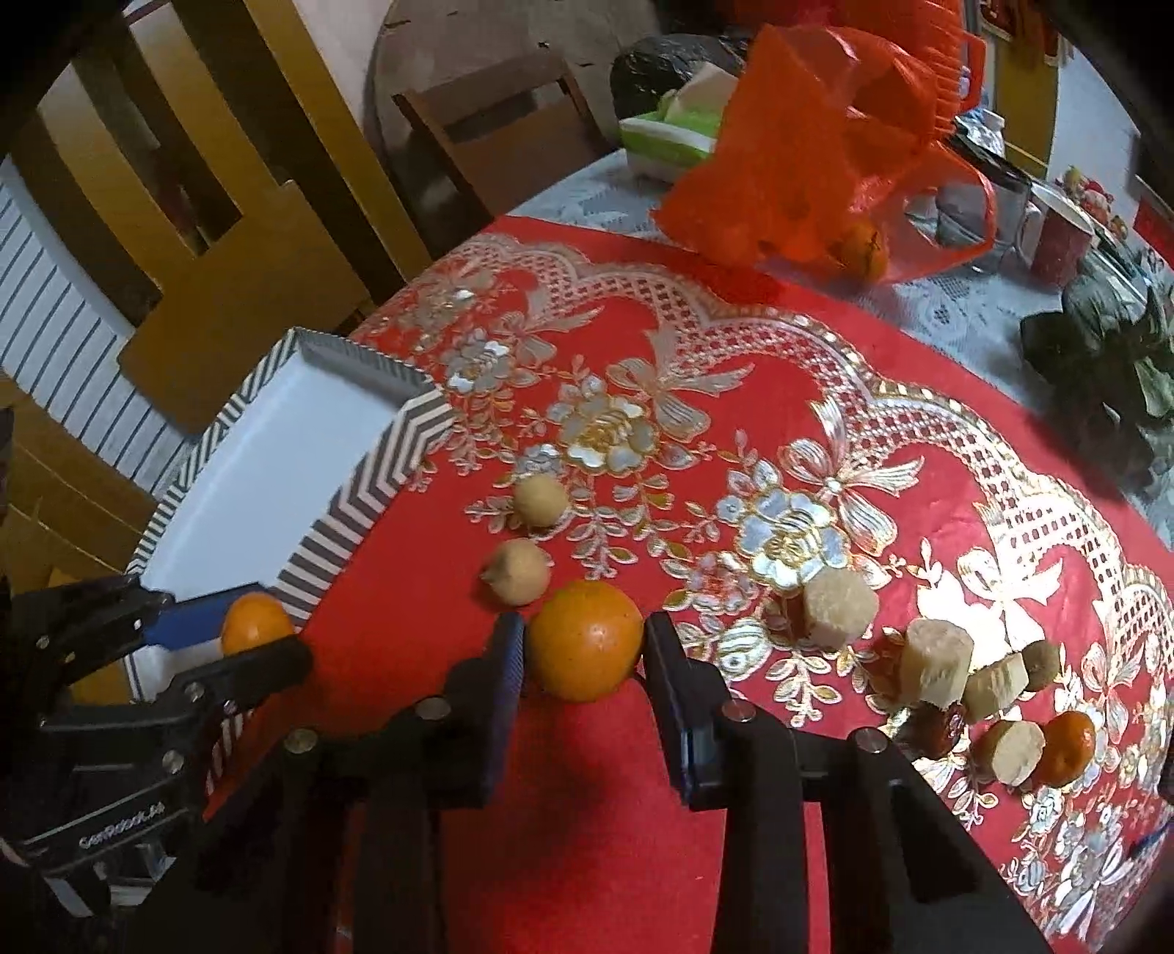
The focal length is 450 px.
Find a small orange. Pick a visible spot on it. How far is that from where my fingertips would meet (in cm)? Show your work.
Where the fingertips would meet: pixel (583, 630), depth ≈ 12.9 cm
Small orange: pixel (585, 637), depth ≈ 10.6 cm
Ahead = object depth - fingertip depth = 10.6 - 12.9 = -2.3 cm
Right of the fingertips ≈ 0.0 cm
Down from the fingertips ≈ -0.5 cm
Total distance = sqrt(ahead^2 + right^2 + down^2) = sqrt((-2.3)^2 + 0.0^2 + (-0.5)^2) = 2.4 cm
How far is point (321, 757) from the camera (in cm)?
6.1
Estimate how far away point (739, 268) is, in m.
0.270
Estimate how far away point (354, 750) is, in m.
0.066
